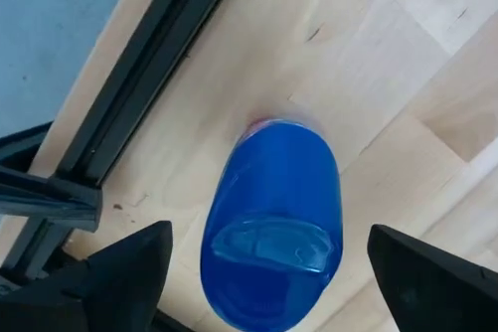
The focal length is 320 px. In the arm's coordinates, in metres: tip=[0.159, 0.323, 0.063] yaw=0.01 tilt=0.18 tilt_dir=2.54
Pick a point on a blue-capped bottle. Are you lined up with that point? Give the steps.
Blue-capped bottle: at (271, 237)
Spot straight below the gripper: (272, 238)
Error right in the picture ~ 0.001 m
Error up in the picture ~ 0.010 m
Picture right, in the arm's axes = (cos(yaw), sin(yaw)) = (cos(0.01), sin(0.01)) = (1.000, 0.010)
Picture up, in the arm's axes = (-sin(yaw), cos(yaw)) = (-0.010, 1.000)
Move = error right * picture right + error up * picture up = 0.001 * (1.000, 0.010) + 0.010 * (-0.010, 1.000) = (0.001, 0.010) m
Goal = tip + move = (0.159, 0.323) + (0.001, 0.010) = (0.160, 0.333) m
Distance to move = sqrt(0.001**2 + 0.010**2) = 0.010 m
Lined up (within 0.02 m)? 0.010 < 0.02, so yes
